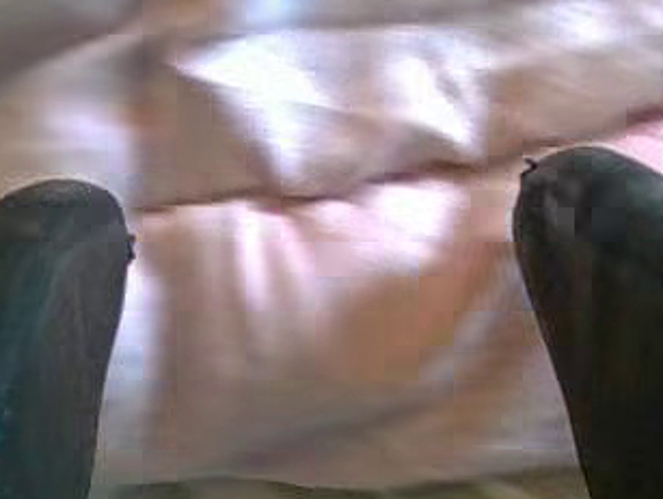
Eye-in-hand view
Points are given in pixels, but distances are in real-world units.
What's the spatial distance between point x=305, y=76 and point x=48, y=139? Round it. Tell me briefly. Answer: Roughly 3 cm.
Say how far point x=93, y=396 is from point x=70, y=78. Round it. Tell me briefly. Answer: approx 4 cm
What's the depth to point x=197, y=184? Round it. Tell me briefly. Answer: The camera is 11 cm from point x=197, y=184.
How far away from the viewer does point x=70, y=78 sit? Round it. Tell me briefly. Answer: Looks like 10 cm.
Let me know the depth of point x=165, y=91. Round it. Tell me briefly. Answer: That's 11 cm.
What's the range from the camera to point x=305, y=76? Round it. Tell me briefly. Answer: About 11 cm.
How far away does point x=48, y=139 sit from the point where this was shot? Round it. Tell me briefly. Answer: Roughly 11 cm from the viewpoint.
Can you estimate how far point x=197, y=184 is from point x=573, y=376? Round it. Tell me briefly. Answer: It comes to 5 cm.
